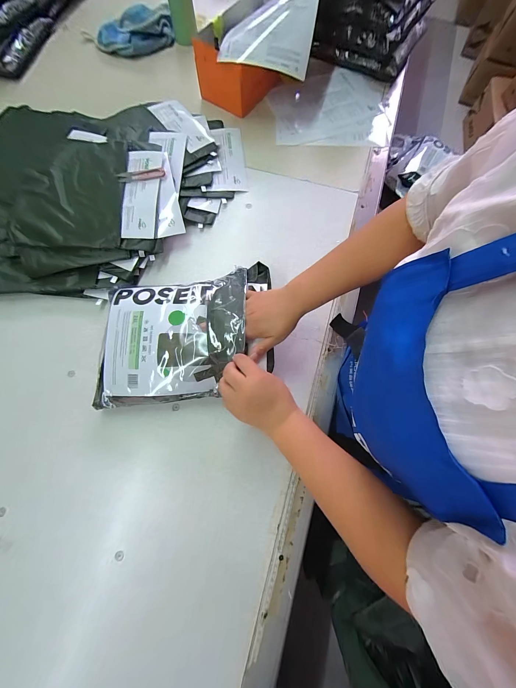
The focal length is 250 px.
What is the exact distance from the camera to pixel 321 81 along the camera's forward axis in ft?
2.514

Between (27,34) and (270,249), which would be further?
(27,34)

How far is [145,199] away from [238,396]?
472 millimetres

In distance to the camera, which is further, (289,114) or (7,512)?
(289,114)

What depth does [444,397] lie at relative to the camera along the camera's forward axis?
18.0 centimetres

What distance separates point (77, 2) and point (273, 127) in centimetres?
83.3

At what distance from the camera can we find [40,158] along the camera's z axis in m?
0.563

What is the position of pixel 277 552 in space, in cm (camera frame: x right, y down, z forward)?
(3.2, 34.4, 41.6)

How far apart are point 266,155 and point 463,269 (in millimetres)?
649

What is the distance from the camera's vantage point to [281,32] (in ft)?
1.925

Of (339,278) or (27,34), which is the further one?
(27,34)

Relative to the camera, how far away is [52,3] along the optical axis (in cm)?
75.8

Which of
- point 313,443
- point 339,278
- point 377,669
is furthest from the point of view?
point 377,669

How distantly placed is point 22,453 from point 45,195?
519mm

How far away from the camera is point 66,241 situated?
0.514 metres

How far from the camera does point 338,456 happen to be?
1.036 feet

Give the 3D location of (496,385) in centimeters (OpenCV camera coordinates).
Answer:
(15.0, 2.6, 15.8)

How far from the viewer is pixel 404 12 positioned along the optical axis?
2.176ft

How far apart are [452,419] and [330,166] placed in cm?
69.9

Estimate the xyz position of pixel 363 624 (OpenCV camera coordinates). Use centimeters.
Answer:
(24.4, 64.9, 58.3)

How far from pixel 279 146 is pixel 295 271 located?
38.5 centimetres

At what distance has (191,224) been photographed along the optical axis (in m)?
0.581

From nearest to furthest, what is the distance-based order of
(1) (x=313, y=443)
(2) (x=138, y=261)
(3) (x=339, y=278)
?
(1) (x=313, y=443) < (3) (x=339, y=278) < (2) (x=138, y=261)
